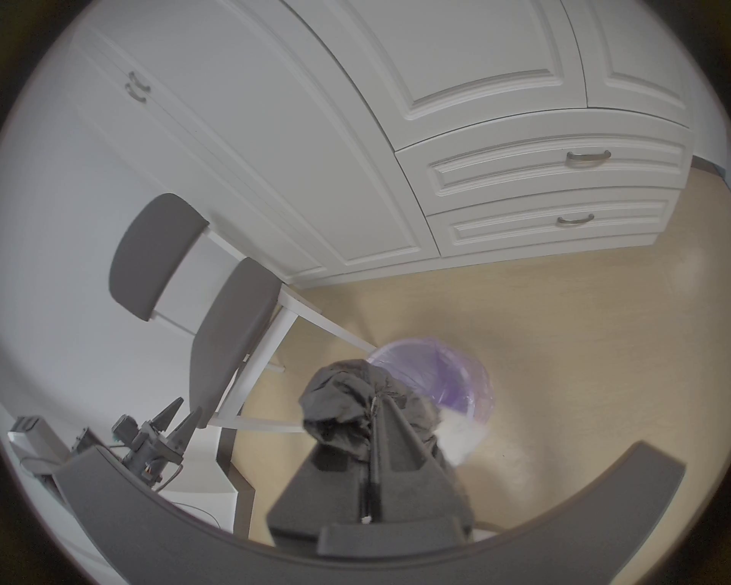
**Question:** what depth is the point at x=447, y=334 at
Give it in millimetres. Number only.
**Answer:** 567

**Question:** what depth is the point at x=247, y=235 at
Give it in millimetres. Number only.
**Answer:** 701

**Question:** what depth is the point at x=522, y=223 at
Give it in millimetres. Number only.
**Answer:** 410

